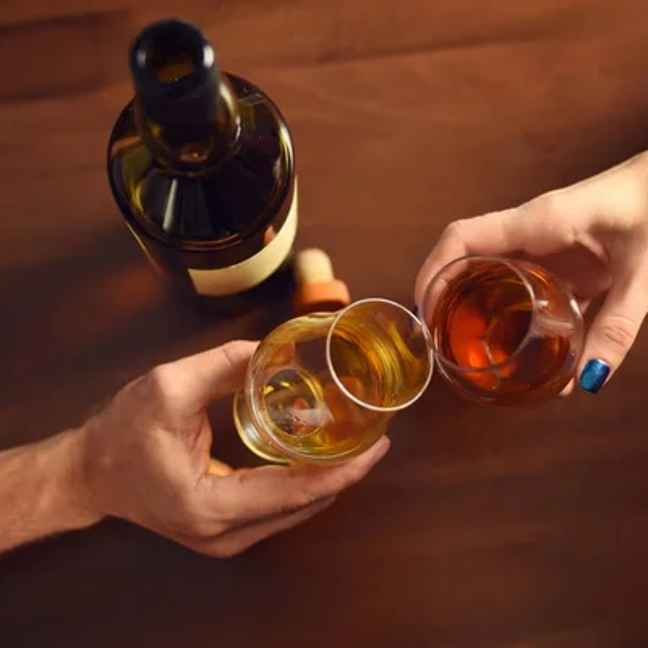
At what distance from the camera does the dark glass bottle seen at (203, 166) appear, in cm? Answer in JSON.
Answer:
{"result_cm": 49.0}
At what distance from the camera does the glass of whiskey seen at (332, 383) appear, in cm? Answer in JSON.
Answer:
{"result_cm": 51.5}
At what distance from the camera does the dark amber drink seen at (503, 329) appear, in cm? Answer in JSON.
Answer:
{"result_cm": 54.6}
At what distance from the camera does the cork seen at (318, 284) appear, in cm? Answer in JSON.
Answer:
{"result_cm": 60.7}
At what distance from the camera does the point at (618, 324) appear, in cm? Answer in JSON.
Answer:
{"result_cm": 55.5}
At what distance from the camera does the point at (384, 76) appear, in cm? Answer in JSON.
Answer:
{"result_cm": 65.0}
